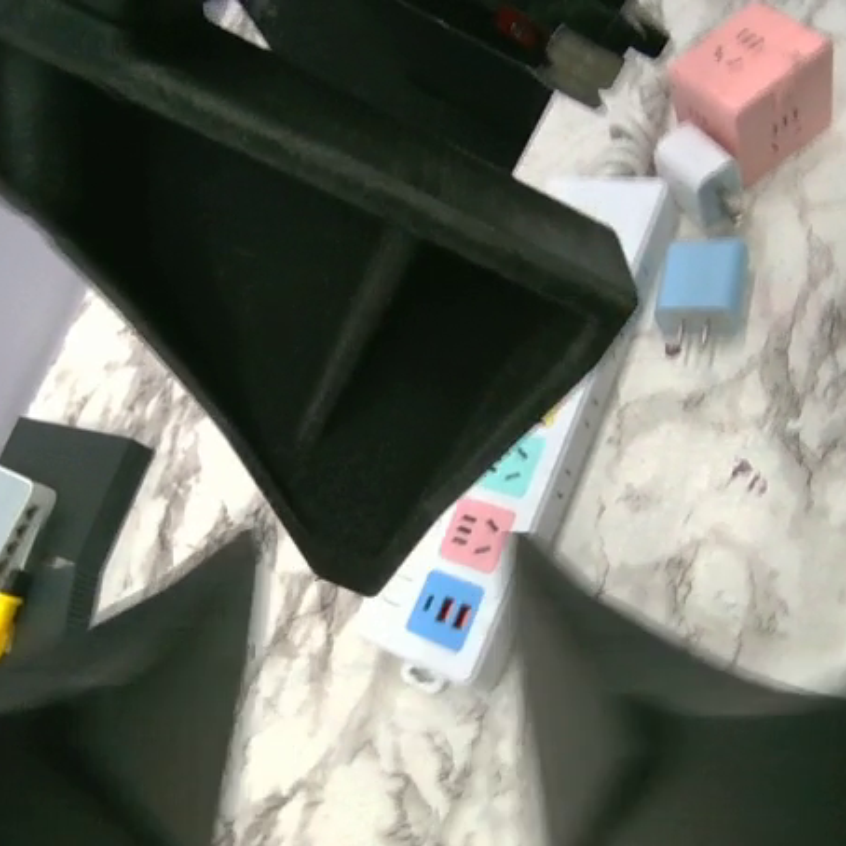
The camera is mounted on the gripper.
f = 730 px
Prompt: Suppose the pink block near column 753, row 84 is centered in the frame; which way should the camera turn to center the white power strip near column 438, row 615 instead, right or left?
Response: left

Prompt: A crop window is centered on the pink block near column 753, row 84. To re-center it on the white power strip, which way should it slide, right or left?
Response: left

